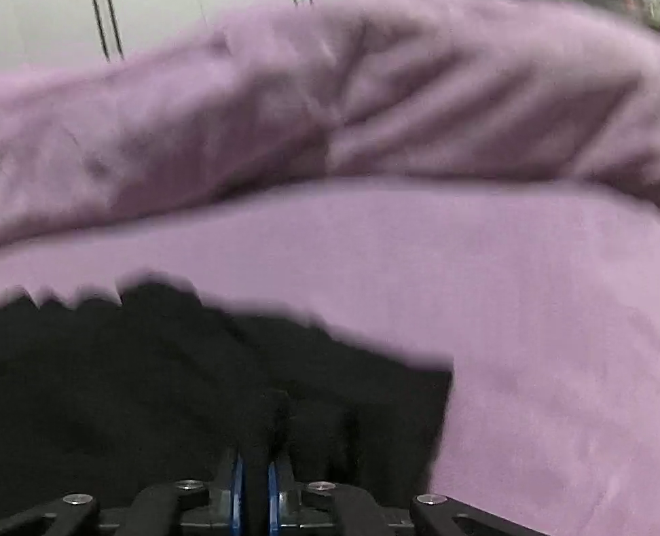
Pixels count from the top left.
Where along the depth axis is the spot at (510, 301), counting from the camera? [millimetres] Roughly 298 mm.
is the spot at (405, 94) further away than 220 mm from cam
Yes or no? Yes.
hey which is further back, the spot at (461, 513) or the spot at (75, 145) The spot at (75, 145).
How far is the spot at (445, 188) from me, looking through this camera? [millimetres] Roughly 455 mm.
How far back from the lens is the spot at (127, 109)? [millimetres] Roughly 461 mm.
From the camera, how far is the spot at (197, 195)? [millimetres] Roughly 479 mm.
